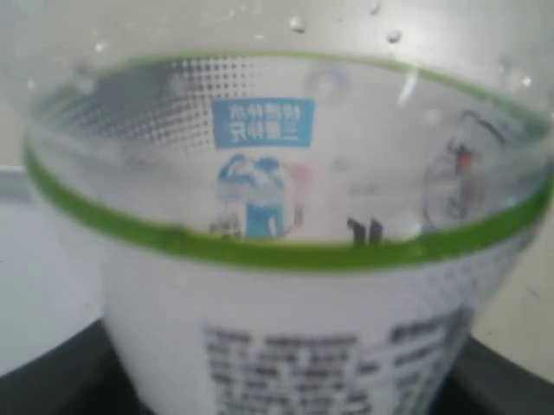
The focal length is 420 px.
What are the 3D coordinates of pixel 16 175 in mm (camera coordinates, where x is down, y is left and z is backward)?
(-8, 159, -266)

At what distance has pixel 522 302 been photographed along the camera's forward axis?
187mm

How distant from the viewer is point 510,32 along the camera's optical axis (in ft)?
1.200

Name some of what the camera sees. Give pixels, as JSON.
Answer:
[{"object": "bottle", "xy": [286, 303]}]

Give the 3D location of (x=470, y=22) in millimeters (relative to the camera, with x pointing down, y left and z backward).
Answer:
(-145, -169, -374)

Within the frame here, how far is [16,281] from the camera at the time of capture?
214 millimetres

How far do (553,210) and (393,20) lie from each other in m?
0.236

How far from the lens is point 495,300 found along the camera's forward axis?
0.625 ft

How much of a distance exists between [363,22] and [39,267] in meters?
0.328

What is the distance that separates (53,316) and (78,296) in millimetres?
13

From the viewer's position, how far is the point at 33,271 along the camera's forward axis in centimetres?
21.7

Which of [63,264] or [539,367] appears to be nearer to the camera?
[539,367]

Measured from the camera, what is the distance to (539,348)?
0.173 metres

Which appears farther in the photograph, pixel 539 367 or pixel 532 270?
pixel 532 270

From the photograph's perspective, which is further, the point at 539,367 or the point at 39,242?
the point at 39,242

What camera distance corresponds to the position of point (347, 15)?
1.322 ft

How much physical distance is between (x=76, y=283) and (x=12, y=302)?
0.030m

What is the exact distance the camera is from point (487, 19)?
1.250 ft
